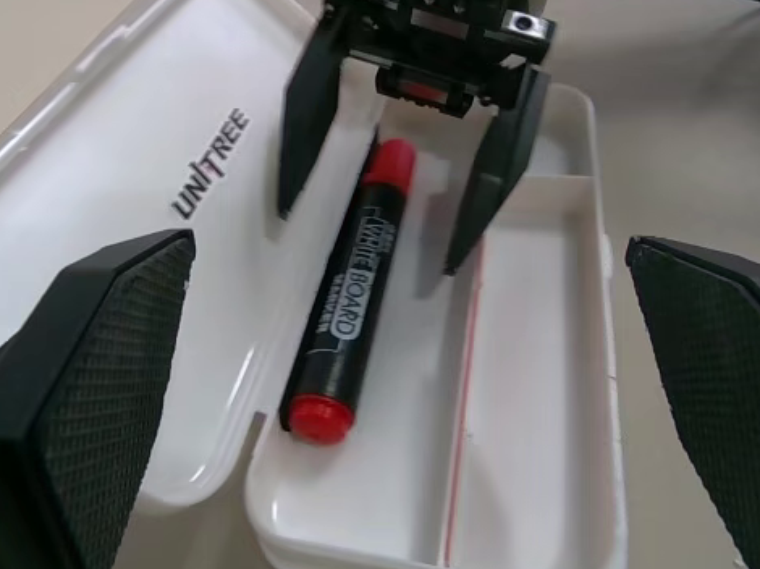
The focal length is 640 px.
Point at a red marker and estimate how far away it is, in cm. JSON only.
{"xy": [322, 413], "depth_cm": 18.1}
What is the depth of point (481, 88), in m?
0.214
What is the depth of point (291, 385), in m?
0.188
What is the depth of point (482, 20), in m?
0.193
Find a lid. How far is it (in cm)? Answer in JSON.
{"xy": [156, 170], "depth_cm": 19.3}
